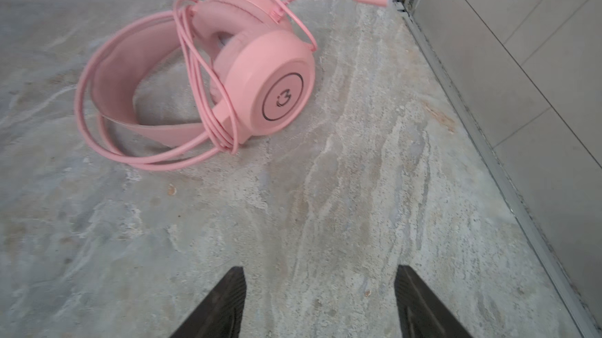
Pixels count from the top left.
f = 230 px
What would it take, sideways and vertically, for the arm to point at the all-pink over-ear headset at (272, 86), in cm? Left by 3.7 cm, up by 4.1 cm.
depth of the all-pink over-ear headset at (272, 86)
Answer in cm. ~19.9 cm.
